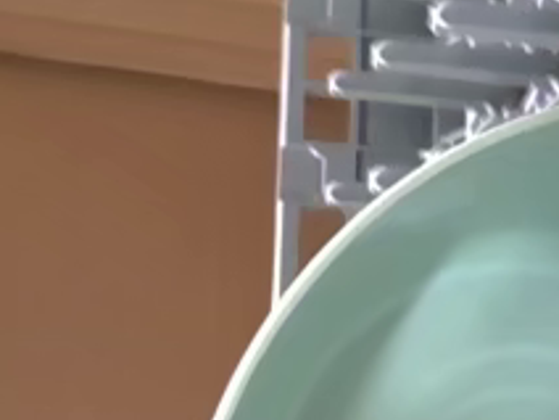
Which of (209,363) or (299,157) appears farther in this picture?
(209,363)

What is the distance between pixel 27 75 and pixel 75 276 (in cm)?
14.8

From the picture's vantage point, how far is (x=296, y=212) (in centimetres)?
45.2

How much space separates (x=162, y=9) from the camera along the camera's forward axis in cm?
60.5

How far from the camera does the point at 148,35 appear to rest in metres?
0.60

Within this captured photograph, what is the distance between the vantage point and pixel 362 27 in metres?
0.46

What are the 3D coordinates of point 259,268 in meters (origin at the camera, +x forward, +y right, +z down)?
(0.623, -0.016, 0.043)

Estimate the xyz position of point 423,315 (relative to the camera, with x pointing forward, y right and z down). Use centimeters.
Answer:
(12.0, 1.9, 1.5)

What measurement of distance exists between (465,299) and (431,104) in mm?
312

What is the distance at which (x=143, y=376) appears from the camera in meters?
0.59

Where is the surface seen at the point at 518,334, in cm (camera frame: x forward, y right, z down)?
(12.4, 3.3, 1.8)

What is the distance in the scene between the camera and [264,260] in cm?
62.4

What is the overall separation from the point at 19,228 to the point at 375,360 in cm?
51.0

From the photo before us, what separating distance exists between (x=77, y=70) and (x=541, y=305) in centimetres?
53.3

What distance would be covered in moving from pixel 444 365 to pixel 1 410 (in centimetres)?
50.9

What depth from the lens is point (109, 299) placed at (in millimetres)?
596

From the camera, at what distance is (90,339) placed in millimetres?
590

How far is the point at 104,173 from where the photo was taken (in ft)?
2.00

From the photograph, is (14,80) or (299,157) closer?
(299,157)

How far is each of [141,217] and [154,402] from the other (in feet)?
0.43
